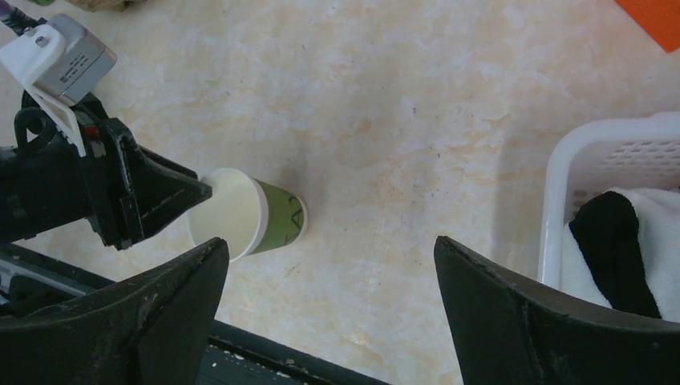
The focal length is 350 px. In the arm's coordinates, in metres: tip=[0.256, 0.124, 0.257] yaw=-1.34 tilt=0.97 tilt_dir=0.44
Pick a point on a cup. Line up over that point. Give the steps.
Cup: pixel (253, 214)
Spot straight below the gripper: (400, 227)
Gap right in the image: about -0.118 m
Gap up in the image: about 0.013 m
Image right, in the arm's axes = (cos(yaw), sin(yaw)) = (cos(-1.34), sin(-1.34)) = (0.229, -0.973)
Image up, in the arm's axes = (-sin(yaw), cos(yaw)) = (0.973, 0.229)
Move = gap right * image right + gap up * image up = -0.118 * (0.229, -0.973) + 0.013 * (0.973, 0.229) = (-0.014, 0.118) m
Target = tip + move = (0.256, 0.124) + (-0.014, 0.118) = (0.242, 0.242) m
Length of the move = sqrt((-0.014)^2 + 0.118^2) = 0.119 m
Lined up already (within 0.02 m)? 0.119 >= 0.02, so no
